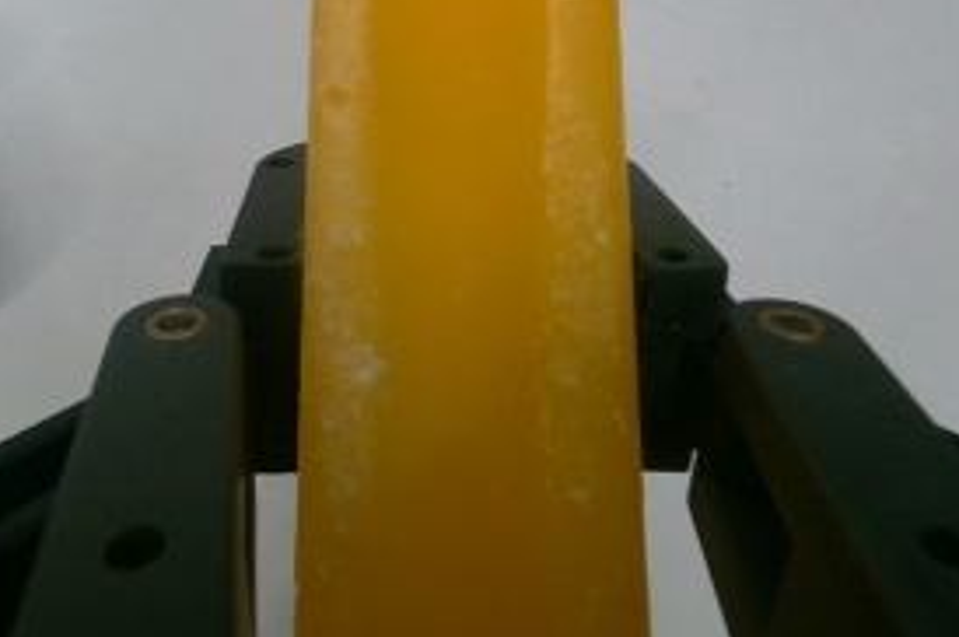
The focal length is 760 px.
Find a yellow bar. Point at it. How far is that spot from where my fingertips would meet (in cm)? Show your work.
Where the fingertips would meet: at (425, 191), depth: about 10.8 cm
Yellow bar: at (470, 491), depth: about 6.9 cm
Forward = object depth - fingertip depth = 6.9 - 10.8 = -3.9 cm
Right of the fingertips: about 0.2 cm
Down from the fingertips: about 2.9 cm
Distance = sqrt(forward^2 + right^2 + down^2) = sqrt((-3.9)^2 + 0.2^2 + 2.9^2) = 4.9 cm
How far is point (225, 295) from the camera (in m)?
0.08
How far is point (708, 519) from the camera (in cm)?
8.0
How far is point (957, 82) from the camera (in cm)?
23.6
